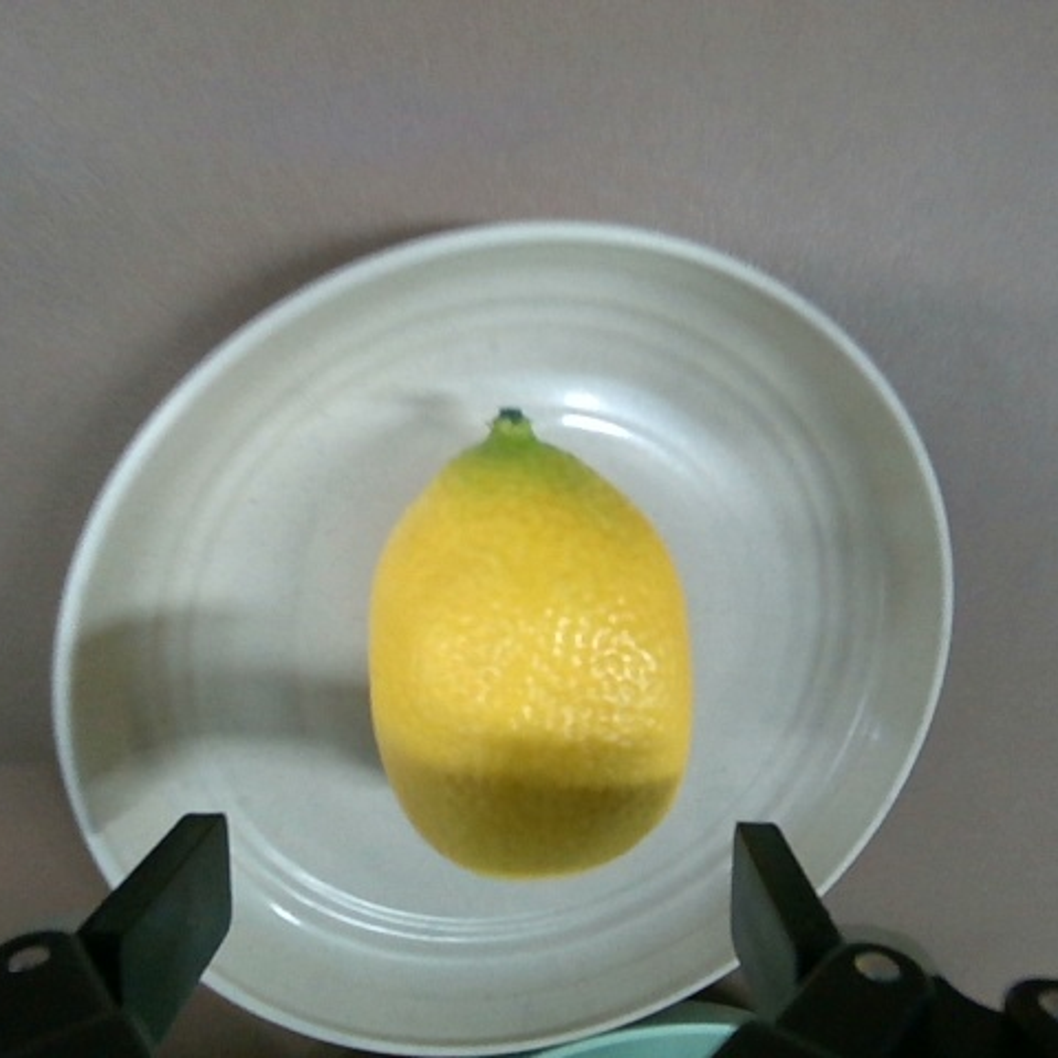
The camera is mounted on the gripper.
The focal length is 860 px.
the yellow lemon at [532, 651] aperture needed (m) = 0.059
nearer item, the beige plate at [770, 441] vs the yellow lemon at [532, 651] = yellow lemon
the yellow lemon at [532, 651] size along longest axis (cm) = 8.3
